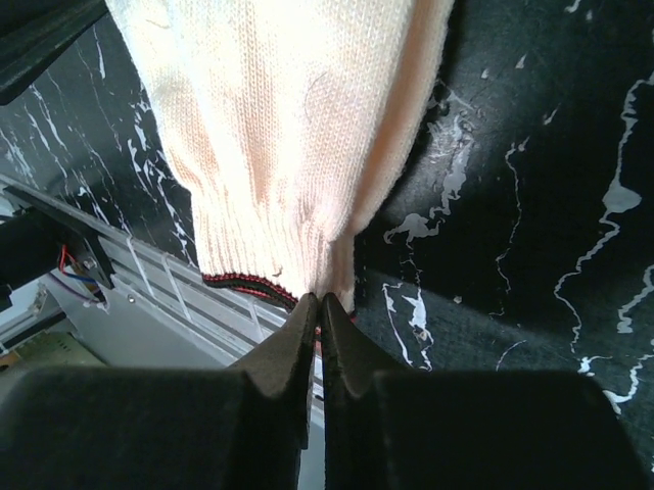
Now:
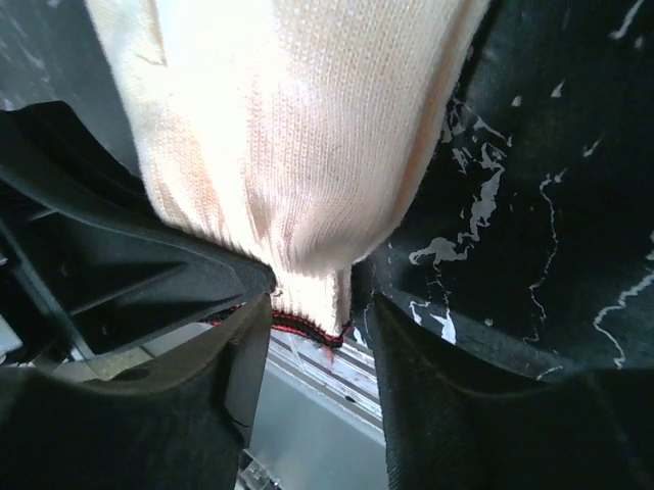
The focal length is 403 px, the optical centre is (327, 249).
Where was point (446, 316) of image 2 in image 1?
[417, 297]
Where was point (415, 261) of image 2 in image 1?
[389, 240]
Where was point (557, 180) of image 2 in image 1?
[521, 148]
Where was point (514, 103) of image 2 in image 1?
[483, 75]
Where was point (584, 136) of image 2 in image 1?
[543, 104]
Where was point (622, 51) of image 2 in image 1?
[576, 24]
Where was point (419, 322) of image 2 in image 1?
[391, 305]
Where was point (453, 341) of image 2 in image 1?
[423, 323]
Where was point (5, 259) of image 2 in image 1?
out of view
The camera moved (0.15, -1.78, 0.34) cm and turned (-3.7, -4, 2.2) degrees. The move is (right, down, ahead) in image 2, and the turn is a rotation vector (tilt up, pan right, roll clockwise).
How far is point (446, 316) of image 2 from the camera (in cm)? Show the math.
Same point in image 1: (417, 297)
Lens distortion: small
Without the rotation = (417, 297) rotated by (3.7, 4, -2.2) degrees = (448, 267)
Shift in y = 267 - 316 = -49 px
Pixels from centre = 267 - 249 = 18 px
Depth = (focal length * move down - pixels from centre * move ahead) / shift = (403 * (-1.78) - 18 * 0.34) / (-49) = (-717.34 - 6.12) / (-49) = -723.46 / (-49) = 14.8 cm
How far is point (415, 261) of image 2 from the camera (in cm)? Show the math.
Same point in image 1: (389, 240)
Lens distortion: small
Without the rotation = (389, 240) rotated by (3.7, 4, -2.2) degrees = (418, 211)
Shift in y = 211 - 261 = -50 px
Pixels from centre = 211 - 249 = -38 px
Depth = (focal length * move down - pixels from centre * move ahead) / shift = (403 * (-1.78) - (-38) * 0.34) / (-50) = (-717.34 - (-12.92)) / (-50) = -704.42 / (-50) = 14.1 cm
